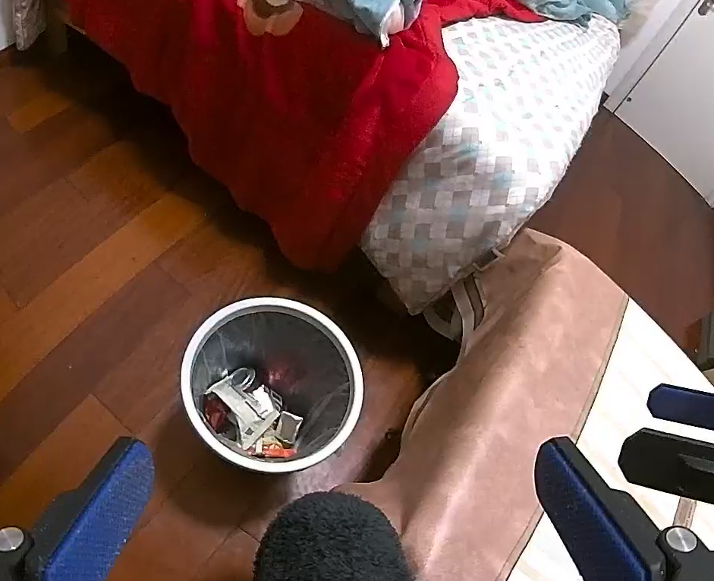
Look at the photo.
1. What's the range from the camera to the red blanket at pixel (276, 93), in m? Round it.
About 0.73 meters.
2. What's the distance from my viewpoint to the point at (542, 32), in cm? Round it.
About 114 centimeters.
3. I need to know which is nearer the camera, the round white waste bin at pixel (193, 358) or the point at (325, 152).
The round white waste bin at pixel (193, 358).
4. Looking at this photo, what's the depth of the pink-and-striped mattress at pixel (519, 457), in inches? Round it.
About 18 inches.
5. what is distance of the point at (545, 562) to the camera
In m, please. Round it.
About 0.40 meters.
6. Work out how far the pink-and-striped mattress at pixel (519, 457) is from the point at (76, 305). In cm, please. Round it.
About 82 centimeters.
